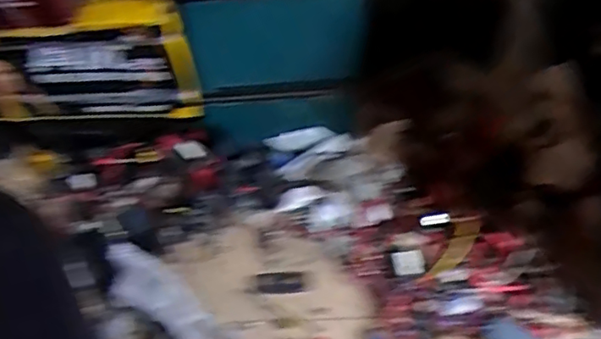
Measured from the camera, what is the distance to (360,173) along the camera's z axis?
0.836m

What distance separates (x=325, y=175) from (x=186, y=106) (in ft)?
0.737

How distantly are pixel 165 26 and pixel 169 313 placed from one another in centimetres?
35.7

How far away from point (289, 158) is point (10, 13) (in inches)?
16.03

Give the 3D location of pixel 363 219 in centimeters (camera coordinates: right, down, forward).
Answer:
(9.0, 7.1, 81.6)

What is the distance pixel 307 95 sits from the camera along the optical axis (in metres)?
0.813

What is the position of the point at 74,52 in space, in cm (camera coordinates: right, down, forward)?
(-28.4, -14.6, 71.6)

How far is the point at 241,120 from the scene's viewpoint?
81.8cm

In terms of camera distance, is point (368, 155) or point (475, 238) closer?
point (475, 238)

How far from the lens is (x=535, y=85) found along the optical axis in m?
0.807

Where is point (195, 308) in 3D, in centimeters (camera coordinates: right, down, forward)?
(-13.2, 17.6, 72.3)

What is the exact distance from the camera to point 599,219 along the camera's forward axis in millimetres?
790

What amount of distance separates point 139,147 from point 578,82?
0.629 meters

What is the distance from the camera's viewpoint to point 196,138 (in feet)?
2.774

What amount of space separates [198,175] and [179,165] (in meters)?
0.036

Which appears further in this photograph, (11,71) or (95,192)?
(95,192)

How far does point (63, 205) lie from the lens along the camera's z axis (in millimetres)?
869

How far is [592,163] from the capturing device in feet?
2.519

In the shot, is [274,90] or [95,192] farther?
[95,192]

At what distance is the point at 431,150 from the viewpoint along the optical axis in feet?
2.765

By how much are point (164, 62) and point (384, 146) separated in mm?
339
